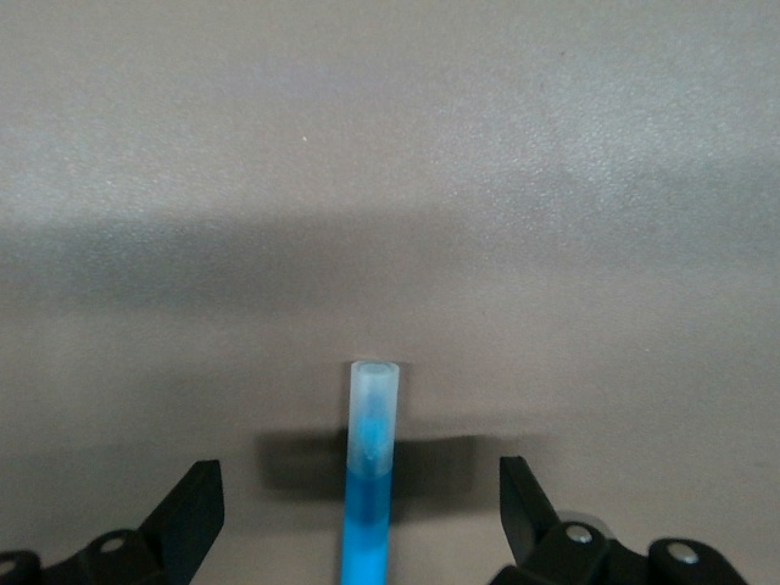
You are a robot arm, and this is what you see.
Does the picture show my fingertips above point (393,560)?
Yes.
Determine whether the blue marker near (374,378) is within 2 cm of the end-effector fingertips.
No.
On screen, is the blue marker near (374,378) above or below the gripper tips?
Above.
